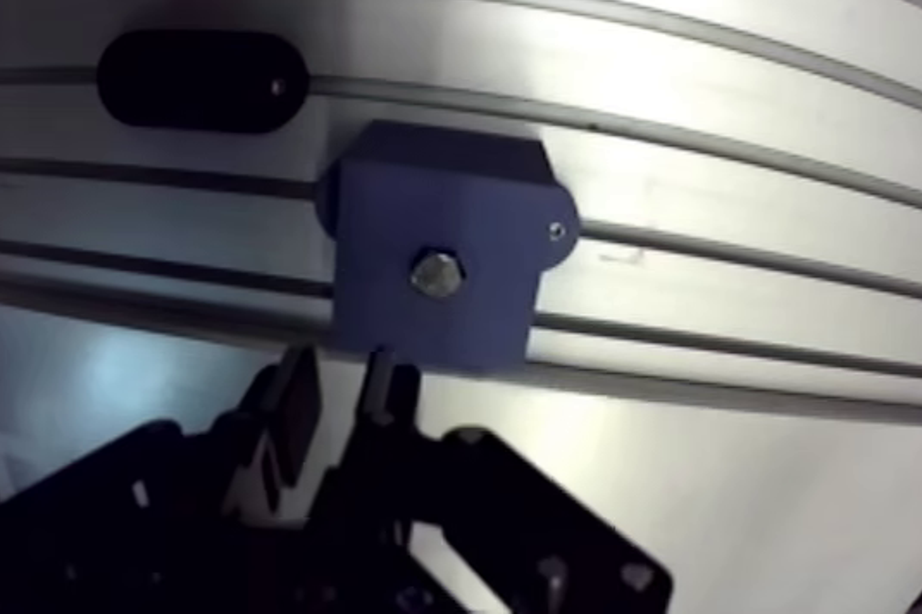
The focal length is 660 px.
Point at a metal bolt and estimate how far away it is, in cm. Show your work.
Position in the image: (438, 273)
Opposite edges: (411, 275), (464, 275)
Apparent span = 464 - 411 = 53 px
Real span ≈ 1.9 cm
Depth = focal length × real span / apparent span = 660 × 1.9 / 53 = 23.7 cm
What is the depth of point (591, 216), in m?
0.294
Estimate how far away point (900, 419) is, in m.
0.332
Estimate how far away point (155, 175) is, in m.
0.297
